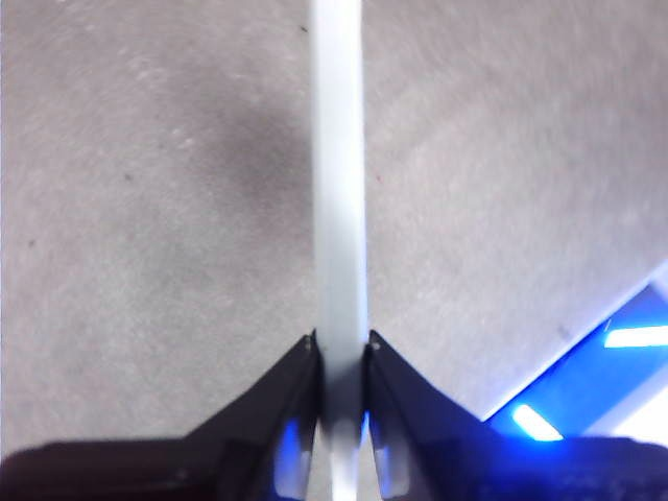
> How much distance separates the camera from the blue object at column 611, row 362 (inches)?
about 11.0 inches
